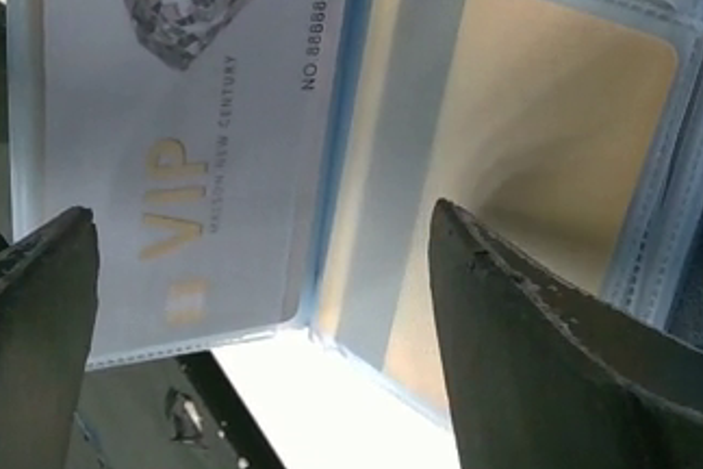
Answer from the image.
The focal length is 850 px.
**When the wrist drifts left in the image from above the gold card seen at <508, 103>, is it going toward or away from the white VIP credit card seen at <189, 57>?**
Toward.

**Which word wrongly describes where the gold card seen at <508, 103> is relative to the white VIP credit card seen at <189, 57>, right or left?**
Left.

